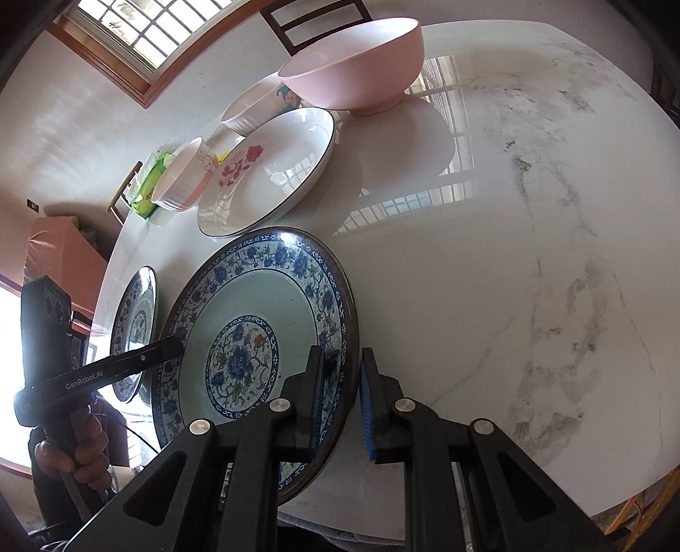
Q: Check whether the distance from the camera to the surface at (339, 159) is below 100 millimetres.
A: Nope
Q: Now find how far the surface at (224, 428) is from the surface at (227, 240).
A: ~220 millimetres
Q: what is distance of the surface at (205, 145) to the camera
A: ~280 millimetres
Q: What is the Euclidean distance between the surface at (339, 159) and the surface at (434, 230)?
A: ~120 millimetres
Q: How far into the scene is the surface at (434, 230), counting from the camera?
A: ~154 millimetres
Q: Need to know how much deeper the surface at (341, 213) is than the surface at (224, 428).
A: ~123 millimetres
